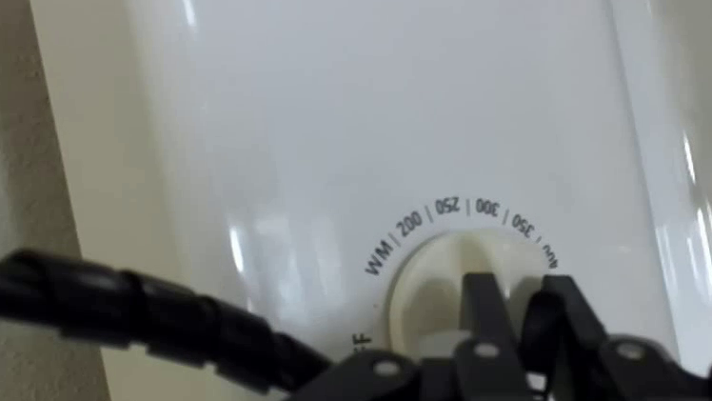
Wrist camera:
The distance from the camera to the dial near (435, 292) is 17.9 cm.
The distance from the camera to the spot at pixel (259, 28) is 17.8 cm.
The distance from the camera to the spot at pixel (519, 16) is 21.0 cm.
The distance from the camera to the spot at pixel (518, 196) is 20.0 cm.
The distance from the camera to the spot at pixel (437, 208) is 18.9 cm.
